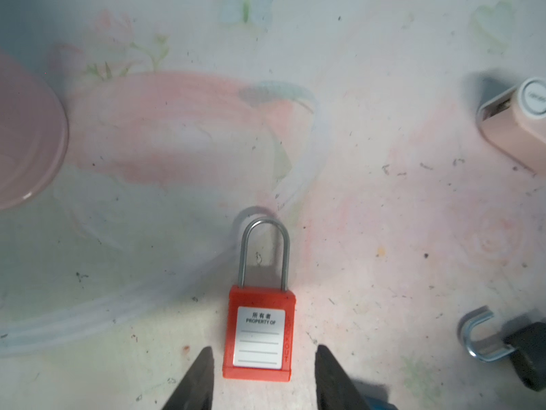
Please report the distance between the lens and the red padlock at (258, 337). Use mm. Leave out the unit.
124
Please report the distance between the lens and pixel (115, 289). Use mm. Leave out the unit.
138
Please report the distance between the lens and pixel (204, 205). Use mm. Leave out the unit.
152
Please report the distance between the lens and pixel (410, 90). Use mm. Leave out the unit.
182
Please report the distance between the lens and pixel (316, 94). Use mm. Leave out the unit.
174
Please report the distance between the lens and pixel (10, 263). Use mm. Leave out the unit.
134
